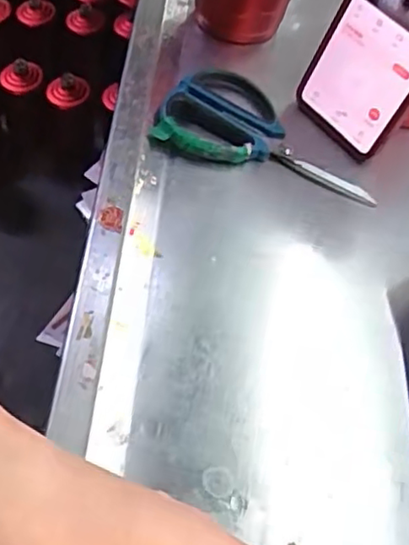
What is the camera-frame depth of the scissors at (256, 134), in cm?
46.7
